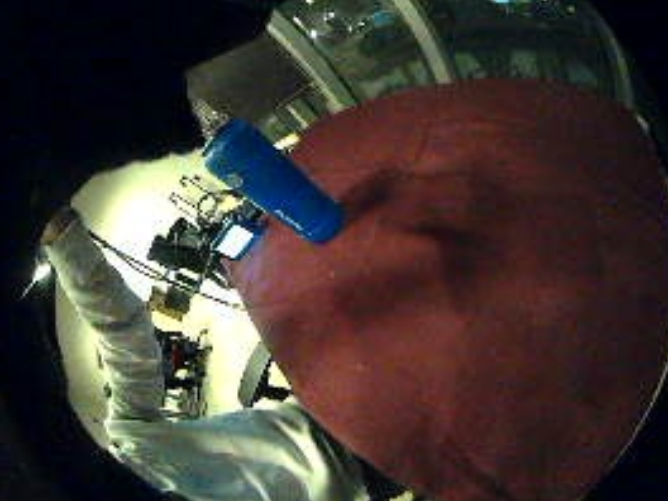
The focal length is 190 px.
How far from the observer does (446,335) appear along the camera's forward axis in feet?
0.418

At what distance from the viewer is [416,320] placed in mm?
147

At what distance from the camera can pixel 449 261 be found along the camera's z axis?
0.153 metres

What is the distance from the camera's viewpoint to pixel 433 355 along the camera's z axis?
12.6cm

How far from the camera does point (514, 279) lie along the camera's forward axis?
0.364 ft

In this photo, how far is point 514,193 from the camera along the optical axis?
0.134 meters

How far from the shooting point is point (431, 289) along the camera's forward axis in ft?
0.498
